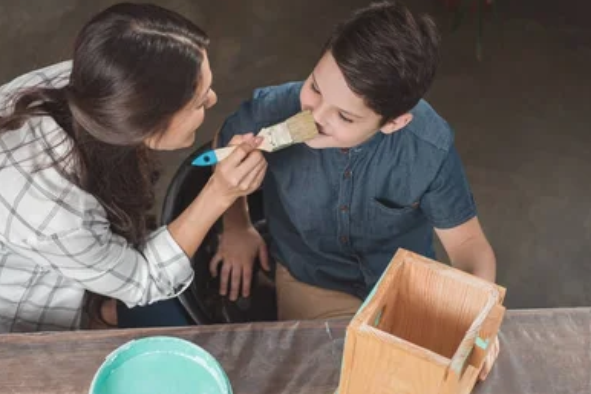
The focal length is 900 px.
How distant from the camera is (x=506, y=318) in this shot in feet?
4.84

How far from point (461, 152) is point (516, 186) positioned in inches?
7.9

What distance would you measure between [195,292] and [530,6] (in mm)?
2061

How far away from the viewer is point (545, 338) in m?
1.45

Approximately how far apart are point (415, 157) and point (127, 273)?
57 cm

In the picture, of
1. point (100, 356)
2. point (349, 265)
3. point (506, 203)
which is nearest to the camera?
point (100, 356)

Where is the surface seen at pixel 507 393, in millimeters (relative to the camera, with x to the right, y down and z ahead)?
(320, 297, 1381)

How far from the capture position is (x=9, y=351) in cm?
136

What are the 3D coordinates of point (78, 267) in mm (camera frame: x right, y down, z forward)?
(-369, 120, 1506)

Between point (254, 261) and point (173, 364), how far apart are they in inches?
28.4

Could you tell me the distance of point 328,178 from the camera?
1.74 m

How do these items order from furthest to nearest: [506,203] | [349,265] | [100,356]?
[506,203] > [349,265] > [100,356]

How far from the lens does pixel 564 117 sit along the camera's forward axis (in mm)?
2995

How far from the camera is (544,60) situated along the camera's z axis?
313cm

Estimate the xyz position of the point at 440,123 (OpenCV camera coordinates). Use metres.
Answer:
(0.27, -0.14, 1.67)

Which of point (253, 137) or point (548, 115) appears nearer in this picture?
point (253, 137)

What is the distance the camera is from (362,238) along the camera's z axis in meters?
1.84

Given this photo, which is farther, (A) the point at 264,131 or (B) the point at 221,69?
(B) the point at 221,69

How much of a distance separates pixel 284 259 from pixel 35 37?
1.62 meters

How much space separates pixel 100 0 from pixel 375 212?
71.5 inches

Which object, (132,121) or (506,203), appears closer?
(132,121)

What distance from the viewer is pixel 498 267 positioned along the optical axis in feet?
8.73

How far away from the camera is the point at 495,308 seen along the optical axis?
1220 mm
